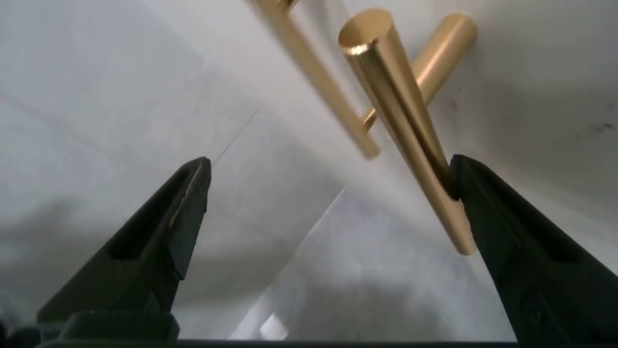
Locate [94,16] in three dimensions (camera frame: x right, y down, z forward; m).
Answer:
(-0.267, -0.195, 0.390)

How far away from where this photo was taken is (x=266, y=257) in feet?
2.677

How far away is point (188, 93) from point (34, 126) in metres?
0.202

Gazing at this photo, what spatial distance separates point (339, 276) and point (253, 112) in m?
0.467

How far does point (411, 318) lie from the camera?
26.35 inches

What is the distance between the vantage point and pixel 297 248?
0.869m

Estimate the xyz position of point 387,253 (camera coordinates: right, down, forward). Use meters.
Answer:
(0.188, 0.191, 0.757)

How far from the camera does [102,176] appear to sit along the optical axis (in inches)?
19.27

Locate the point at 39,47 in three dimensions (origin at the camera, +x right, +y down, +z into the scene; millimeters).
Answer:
(-324, -151, 377)

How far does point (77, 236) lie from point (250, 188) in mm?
307

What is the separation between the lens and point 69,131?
1.429ft

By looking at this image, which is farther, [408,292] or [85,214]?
[408,292]

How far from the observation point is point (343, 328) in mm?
741

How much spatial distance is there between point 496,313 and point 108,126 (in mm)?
739

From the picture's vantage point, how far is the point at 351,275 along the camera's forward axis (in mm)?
785

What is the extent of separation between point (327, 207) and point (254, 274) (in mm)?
258

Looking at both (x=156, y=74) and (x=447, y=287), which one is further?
(x=447, y=287)

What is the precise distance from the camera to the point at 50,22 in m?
0.371

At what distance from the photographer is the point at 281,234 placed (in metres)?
0.802

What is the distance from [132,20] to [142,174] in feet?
0.769
